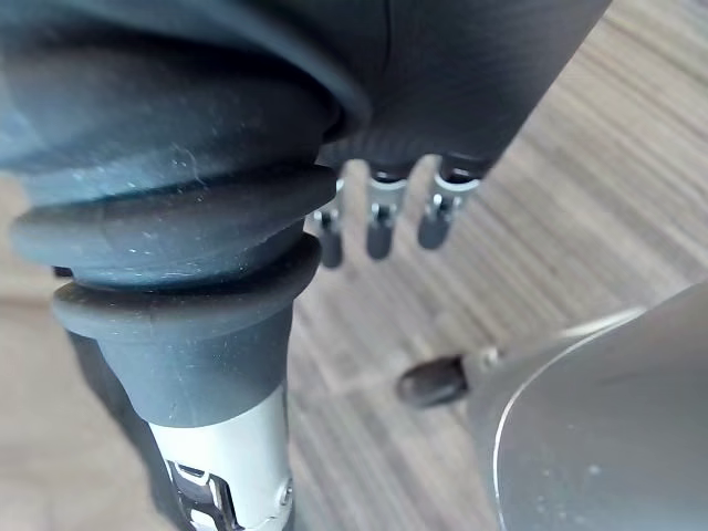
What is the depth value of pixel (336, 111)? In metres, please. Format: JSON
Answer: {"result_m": 0.059}
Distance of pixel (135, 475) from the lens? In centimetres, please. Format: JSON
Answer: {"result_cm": 44.0}
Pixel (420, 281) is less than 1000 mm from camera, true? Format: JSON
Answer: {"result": true}
